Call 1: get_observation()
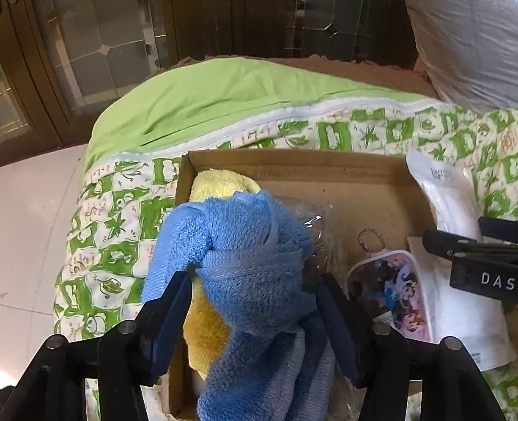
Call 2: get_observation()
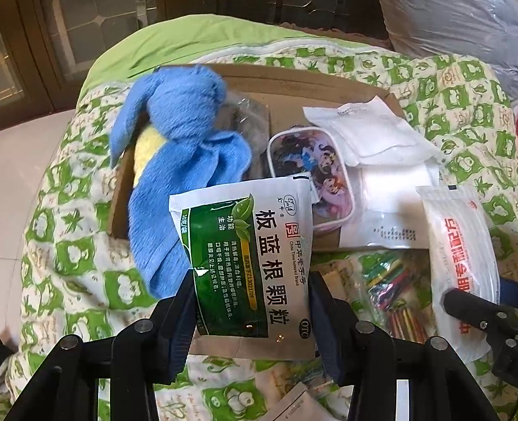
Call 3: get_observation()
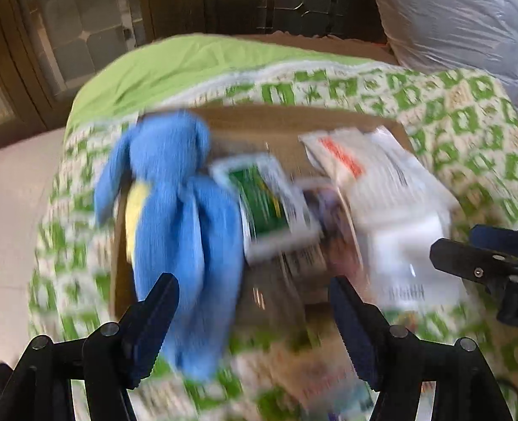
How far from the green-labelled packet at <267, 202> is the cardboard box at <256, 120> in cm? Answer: 11.9 cm
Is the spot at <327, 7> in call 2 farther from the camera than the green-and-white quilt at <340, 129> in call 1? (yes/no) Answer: yes
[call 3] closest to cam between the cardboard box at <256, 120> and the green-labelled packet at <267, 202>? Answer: the green-labelled packet
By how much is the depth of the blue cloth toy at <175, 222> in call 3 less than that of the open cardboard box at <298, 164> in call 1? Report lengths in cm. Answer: 6.7 cm
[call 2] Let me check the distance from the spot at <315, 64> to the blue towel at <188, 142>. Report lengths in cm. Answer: 26.5 cm
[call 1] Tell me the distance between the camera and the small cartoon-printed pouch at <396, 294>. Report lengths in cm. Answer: 17.1 cm
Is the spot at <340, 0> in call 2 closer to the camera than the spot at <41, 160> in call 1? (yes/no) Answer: yes
